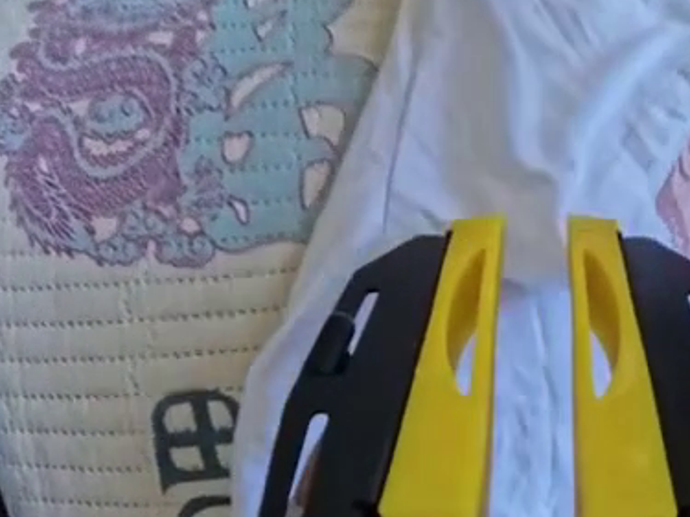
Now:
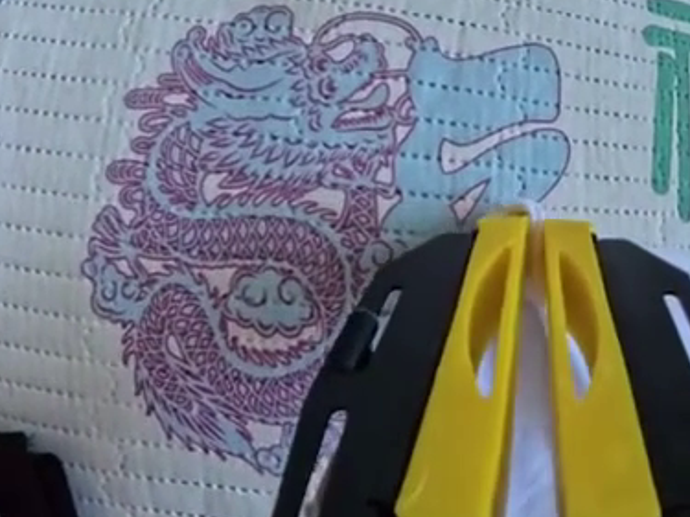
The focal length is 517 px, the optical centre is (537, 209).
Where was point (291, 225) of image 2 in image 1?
[134, 60]
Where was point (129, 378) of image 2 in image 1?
[7, 196]
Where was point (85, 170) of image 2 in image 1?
out of view
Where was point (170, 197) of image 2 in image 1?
[51, 59]
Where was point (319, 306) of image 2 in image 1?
[150, 112]
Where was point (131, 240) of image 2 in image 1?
[21, 92]
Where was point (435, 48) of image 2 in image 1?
out of view
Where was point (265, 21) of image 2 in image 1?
out of view
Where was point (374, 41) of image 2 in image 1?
out of view
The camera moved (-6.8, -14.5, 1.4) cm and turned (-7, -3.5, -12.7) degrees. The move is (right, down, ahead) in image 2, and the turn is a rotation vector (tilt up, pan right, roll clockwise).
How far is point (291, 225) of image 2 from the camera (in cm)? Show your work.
Match in image 1: (134, 60)
Lens distortion: too large to triangulate
Estimated depth ~ 18.7 cm
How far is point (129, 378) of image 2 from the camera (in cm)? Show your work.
Match in image 1: (7, 196)
Lens distortion: too large to triangulate
Estimated depth ~ 15.7 cm
